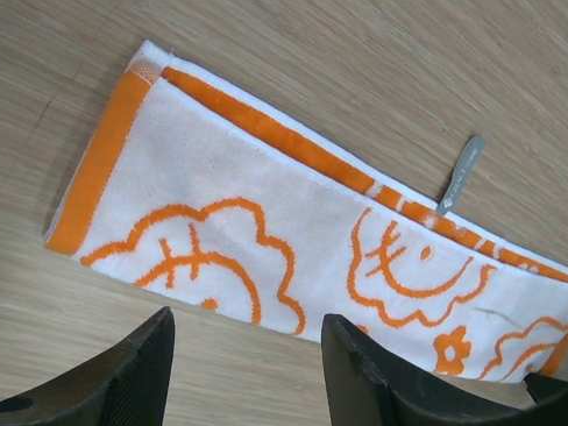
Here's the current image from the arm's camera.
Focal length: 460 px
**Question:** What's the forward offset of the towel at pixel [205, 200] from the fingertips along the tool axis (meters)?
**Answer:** 0.126 m forward.

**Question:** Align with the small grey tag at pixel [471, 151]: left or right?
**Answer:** Easy: right.

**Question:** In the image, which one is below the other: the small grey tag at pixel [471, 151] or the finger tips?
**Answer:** The finger tips appear below the small grey tag at pixel [471, 151] in the image.

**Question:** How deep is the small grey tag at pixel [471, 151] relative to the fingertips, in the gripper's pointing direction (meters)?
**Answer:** About 0.200 m along the axis.

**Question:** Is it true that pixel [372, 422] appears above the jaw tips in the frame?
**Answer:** No.

